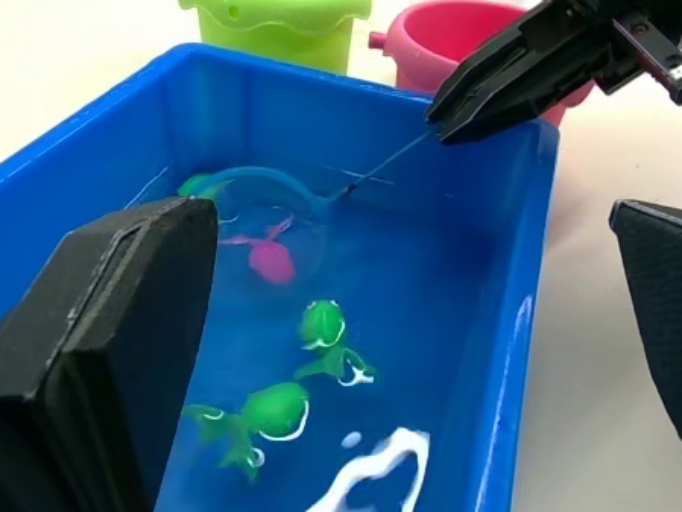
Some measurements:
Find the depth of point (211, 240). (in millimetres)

That's 99 millimetres.

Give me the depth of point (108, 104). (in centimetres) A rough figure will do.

Somewhere near 26 centimetres.

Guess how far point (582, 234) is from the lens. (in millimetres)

It's about 318 millimetres away.

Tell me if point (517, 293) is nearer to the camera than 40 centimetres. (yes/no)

yes

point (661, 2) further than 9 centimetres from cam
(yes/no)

yes

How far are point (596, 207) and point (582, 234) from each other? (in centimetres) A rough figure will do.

I'd say 4 centimetres.

